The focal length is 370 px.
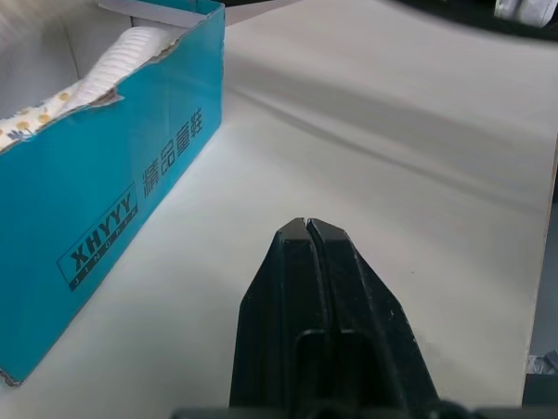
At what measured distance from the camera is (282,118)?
303 mm

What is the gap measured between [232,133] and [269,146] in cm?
3.2

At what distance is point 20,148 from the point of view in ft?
0.352

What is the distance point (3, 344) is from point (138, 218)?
8.6 centimetres

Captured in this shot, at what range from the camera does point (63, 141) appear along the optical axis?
0.404 feet

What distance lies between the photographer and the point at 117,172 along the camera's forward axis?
0.162 metres

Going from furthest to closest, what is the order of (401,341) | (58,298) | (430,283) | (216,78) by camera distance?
(216,78) > (430,283) > (58,298) > (401,341)

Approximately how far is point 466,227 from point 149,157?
0.640 ft

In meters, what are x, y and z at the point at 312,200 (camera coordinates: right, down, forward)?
(0.021, -0.006, 0.237)

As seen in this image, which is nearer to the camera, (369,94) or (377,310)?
(377,310)

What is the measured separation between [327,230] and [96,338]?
0.422ft

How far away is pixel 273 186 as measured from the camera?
0.243 m

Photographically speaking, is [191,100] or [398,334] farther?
[191,100]

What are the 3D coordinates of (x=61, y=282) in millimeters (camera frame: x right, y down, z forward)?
(-89, 30, 147)

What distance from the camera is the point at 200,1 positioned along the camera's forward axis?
0.735 feet

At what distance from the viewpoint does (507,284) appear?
20.2cm

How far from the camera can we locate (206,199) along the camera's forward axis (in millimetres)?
228

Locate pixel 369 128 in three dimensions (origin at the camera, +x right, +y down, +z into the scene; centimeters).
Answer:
(7.6, -6.7, 30.5)

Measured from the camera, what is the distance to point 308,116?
1.015ft

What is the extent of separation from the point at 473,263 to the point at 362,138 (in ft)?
0.422

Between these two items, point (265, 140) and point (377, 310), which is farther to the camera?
point (265, 140)

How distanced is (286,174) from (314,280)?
7.48 inches

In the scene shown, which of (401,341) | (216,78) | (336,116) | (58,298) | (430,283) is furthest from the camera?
(336,116)
